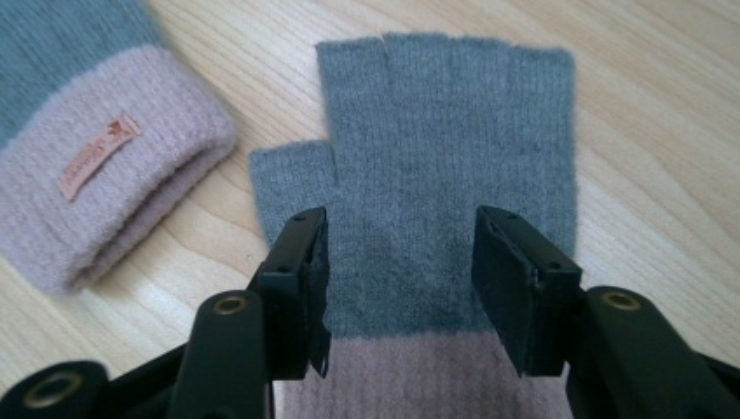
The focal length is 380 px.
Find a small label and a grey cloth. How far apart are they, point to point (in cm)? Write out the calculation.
Small label: pixel (121, 130), depth ~ 12.3 cm
Grey cloth: pixel (451, 109), depth ~ 14.0 cm
Gap across the image ~ 11.2 cm
Depth gap = 14.0 - 12.3 = 1.7 cm
Straight-line distance = sqrt(gap across the image**2 + depth gap**2) = sqrt(11.2**2 + 1.7**2) = 11.3 cm
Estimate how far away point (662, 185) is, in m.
0.131
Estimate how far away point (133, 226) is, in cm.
12.6
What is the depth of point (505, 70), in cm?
14.3
